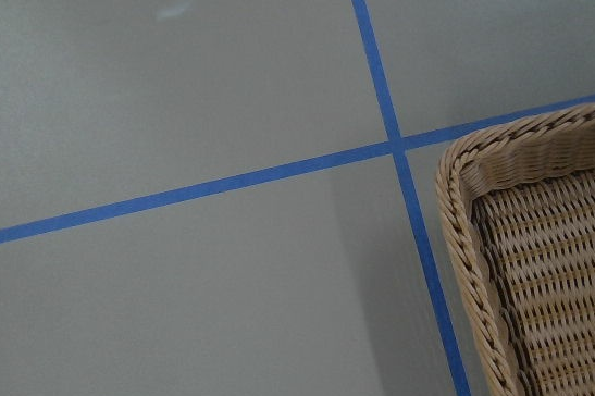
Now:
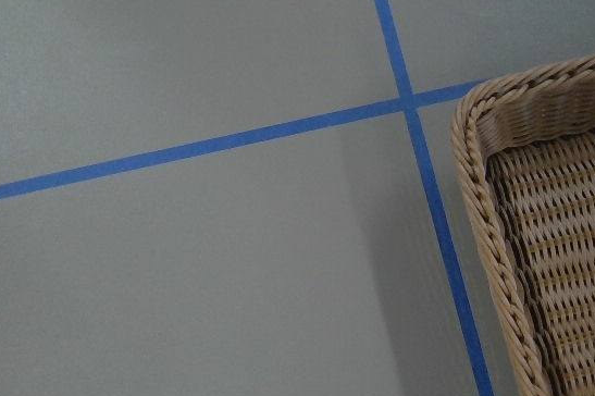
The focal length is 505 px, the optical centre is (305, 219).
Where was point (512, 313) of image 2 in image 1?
[494, 359]
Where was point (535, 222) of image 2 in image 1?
[519, 263]
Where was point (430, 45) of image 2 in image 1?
[417, 89]
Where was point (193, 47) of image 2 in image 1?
[188, 92]
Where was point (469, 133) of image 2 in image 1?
[452, 184]
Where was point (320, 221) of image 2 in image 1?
[312, 261]
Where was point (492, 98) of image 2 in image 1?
[475, 150]
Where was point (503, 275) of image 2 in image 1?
[485, 322]
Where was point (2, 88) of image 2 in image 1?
[4, 134]
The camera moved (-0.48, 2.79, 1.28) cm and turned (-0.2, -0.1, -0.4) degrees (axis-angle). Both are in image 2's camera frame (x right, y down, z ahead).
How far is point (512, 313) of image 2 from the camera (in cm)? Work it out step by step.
Match in image 1: (494, 359)
Lens distortion: small
With the camera's turn undone = (494, 359) rotated by (0.2, 0.1, 0.4) degrees = (494, 359)
Disparity in y = 359 - 313 = 46 px
Pixels from centre = 359 - 219 = 140 px
Depth = (focal length × move down - pixels from centre × move ahead) / disparity = (505 × 2.79 - 140 × 1.28) / 46 = (1408.95 - 179.2) / 46 = 1229.75 / 46 = 26.7 cm
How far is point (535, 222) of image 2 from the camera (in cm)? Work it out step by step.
Match in image 1: (519, 263)
Lens distortion: small
With the camera's turn undone = (519, 263) rotated by (0.2, 0.1, 0.4) degrees = (520, 263)
Disparity in y = 263 - 222 = 41 px
Pixels from centre = 263 - 219 = 44 px
Depth = (focal length × move down - pixels from centre × move ahead) / disparity = (505 × 2.79 - 44 × 1.28) / 41 = (1408.95 - 56.32) / 41 = 1352.63 / 41 = 33.0 cm
